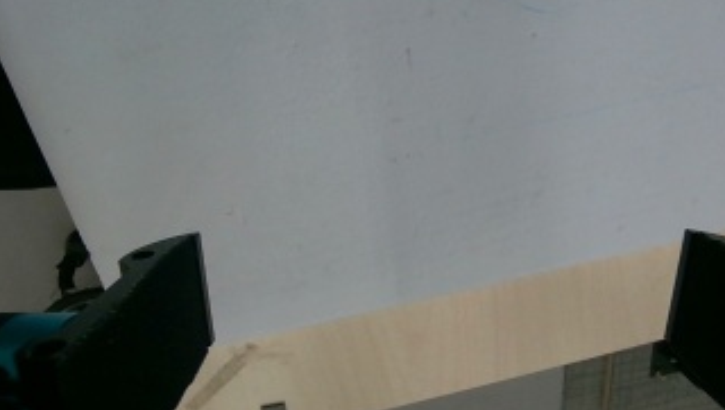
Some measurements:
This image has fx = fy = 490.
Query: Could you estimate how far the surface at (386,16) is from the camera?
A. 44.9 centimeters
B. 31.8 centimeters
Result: B. 31.8 centimeters
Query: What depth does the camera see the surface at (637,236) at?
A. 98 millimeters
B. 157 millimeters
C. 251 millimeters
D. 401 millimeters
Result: D. 401 millimeters
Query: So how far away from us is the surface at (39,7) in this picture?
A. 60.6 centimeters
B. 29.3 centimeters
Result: B. 29.3 centimeters
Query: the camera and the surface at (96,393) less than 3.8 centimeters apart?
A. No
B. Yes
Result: A. No
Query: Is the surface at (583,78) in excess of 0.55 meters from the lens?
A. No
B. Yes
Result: A. No
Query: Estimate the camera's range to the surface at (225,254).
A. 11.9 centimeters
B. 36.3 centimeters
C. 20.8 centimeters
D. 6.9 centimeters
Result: B. 36.3 centimeters
